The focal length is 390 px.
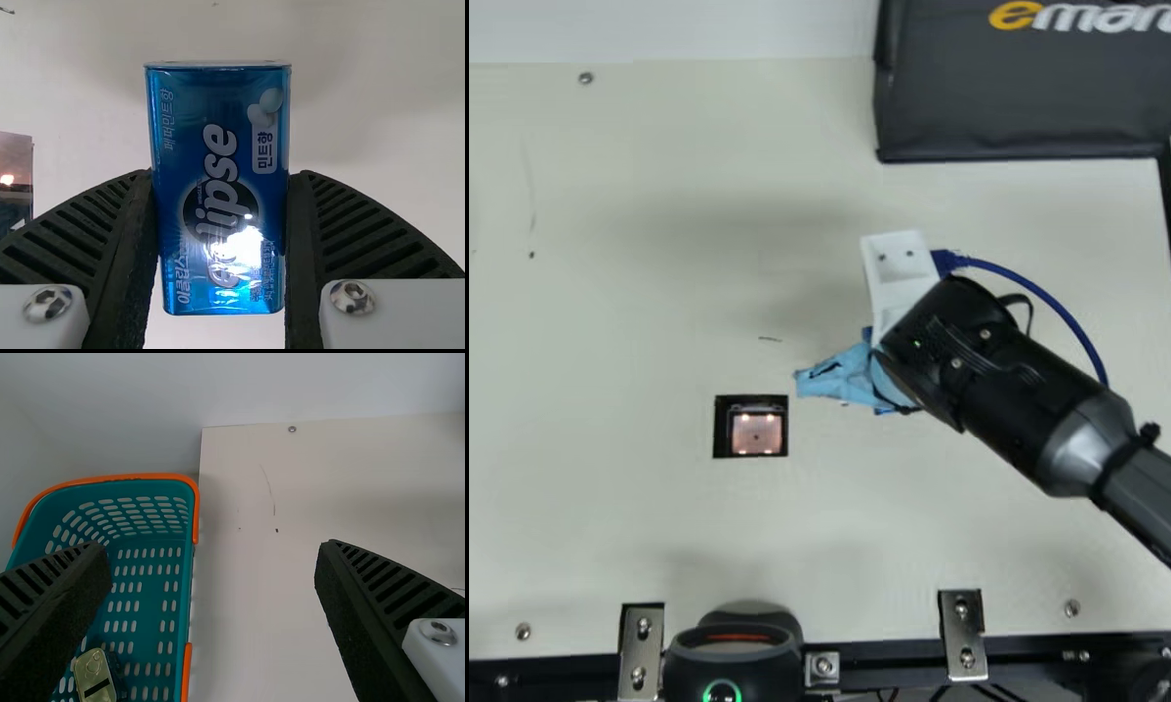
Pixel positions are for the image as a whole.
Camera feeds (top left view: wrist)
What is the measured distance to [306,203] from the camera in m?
0.099

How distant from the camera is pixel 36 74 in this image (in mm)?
175

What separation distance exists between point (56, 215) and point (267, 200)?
0.174 feet

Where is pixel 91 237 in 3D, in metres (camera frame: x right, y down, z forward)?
(-0.031, 0.014, 0.089)

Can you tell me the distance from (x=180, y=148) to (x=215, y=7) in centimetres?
9.0

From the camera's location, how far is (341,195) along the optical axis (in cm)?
10.2

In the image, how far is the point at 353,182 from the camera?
0.183 meters

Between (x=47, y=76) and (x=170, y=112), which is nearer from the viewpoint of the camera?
(x=170, y=112)

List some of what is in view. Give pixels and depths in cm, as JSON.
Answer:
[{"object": "blue box", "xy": [219, 176], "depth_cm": 10.4}]

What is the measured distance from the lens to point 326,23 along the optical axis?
6.47 inches

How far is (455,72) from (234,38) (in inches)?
3.99

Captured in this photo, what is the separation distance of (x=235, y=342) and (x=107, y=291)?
15.3 cm

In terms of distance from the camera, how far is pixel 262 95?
9.7 cm

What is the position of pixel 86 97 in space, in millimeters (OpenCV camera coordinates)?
(-66, -35, 177)

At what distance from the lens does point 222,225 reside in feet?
0.356

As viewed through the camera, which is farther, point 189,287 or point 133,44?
point 133,44

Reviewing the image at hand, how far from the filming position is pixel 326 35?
0.544 ft
